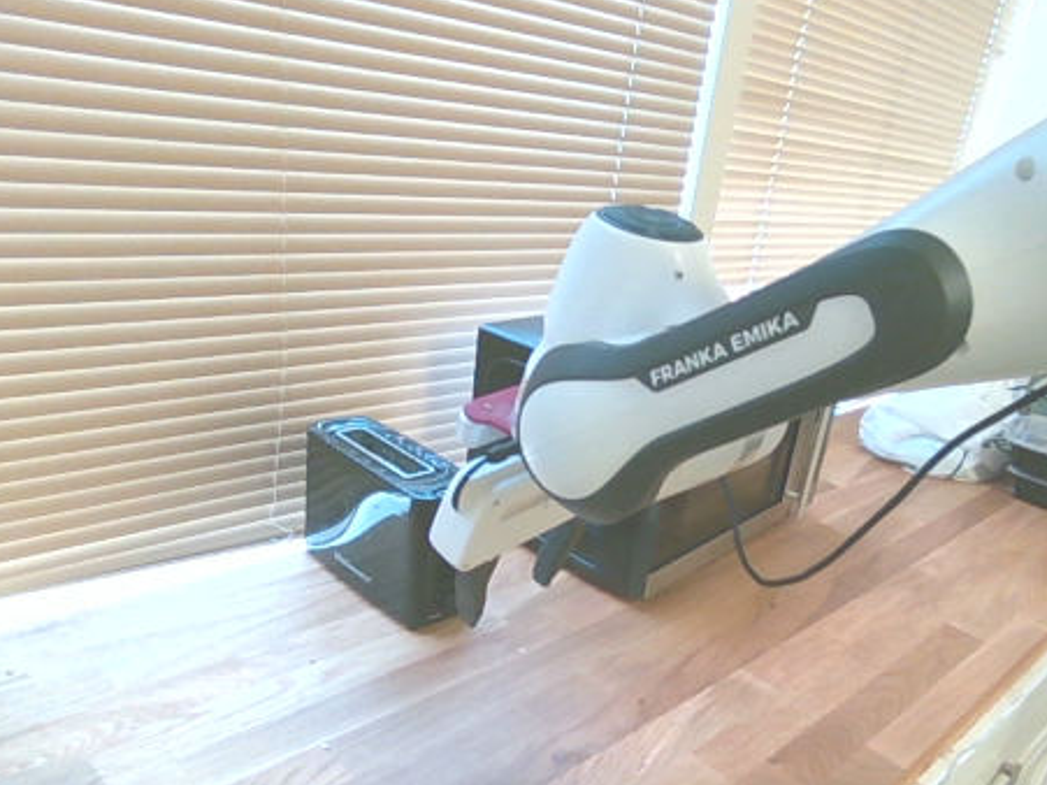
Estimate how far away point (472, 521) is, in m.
0.613
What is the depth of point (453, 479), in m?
0.617
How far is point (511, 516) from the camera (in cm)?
64.6
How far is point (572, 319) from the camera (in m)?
0.574
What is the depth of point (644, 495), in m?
0.484
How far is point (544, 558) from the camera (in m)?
0.788
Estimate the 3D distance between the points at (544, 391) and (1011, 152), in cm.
24.4
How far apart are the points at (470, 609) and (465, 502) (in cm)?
13.9
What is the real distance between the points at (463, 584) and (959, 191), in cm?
46.0
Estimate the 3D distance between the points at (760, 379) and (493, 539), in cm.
28.4
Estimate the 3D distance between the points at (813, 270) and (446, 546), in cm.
33.5
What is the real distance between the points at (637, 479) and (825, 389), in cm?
11.3
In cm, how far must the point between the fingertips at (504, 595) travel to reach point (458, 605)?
5.1
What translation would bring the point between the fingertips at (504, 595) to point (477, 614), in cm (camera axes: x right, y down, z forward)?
-1.6, 1.0, -4.8
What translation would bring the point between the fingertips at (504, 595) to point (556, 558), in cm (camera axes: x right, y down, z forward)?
4.2, -3.1, 0.6
